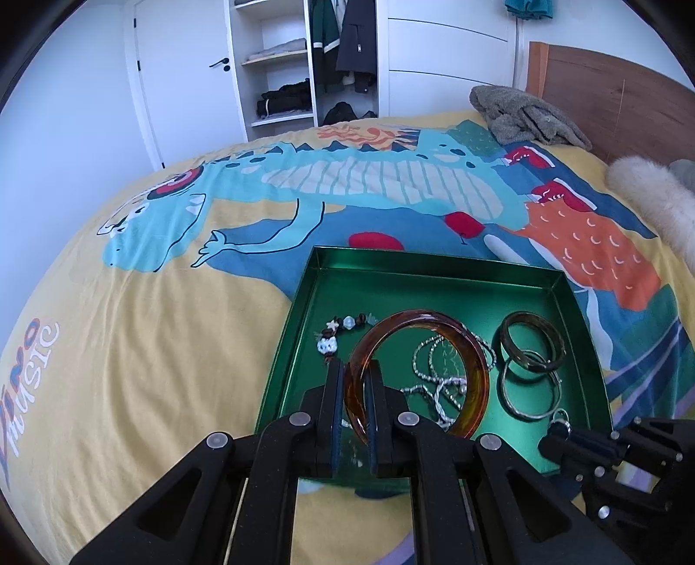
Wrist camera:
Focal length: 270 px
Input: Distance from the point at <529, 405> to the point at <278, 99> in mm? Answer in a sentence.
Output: Between the point at <278, 99> and the point at <529, 405>, the distance is 1610 mm.
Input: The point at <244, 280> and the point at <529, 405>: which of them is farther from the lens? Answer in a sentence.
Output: Of the point at <244, 280> and the point at <529, 405>, the one farther from the camera is the point at <244, 280>.
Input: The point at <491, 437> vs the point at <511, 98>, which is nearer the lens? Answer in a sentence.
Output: Of the point at <491, 437> and the point at <511, 98>, the lower depth value goes to the point at <491, 437>.
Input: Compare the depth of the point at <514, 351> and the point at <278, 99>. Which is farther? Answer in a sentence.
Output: Of the point at <514, 351> and the point at <278, 99>, the more distant from the viewpoint is the point at <278, 99>.
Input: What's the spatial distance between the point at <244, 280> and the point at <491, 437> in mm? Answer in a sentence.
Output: Measured in 3D, the distance from the point at <244, 280> to the point at <491, 437> is 288 mm.
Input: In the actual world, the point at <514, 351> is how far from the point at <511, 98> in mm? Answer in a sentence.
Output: The point at <514, 351> and the point at <511, 98> sit about 675 mm from each other.
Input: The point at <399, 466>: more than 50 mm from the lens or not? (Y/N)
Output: Y
